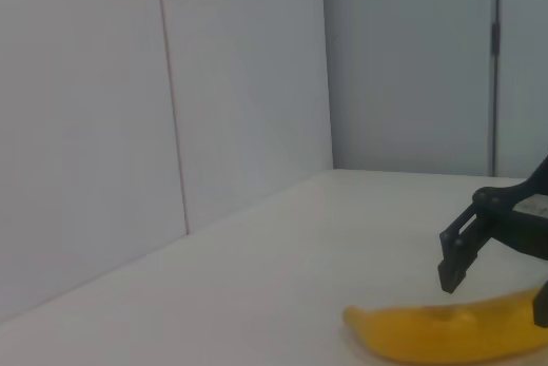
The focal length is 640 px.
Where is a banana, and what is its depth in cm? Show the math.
Pixel: (494, 328)
Opposite edges: (467, 303), (473, 362)
Size in the image = √((473 - 467)² + (362 - 303)²) = 59 px
Physical size ≈ 3.8 cm
Distance from the camera = focal length × physical size / size in the image = 640 × 3.8 / 59 = 41.2 cm
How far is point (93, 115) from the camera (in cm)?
62.5
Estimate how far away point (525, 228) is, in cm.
38.1
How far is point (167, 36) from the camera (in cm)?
70.0
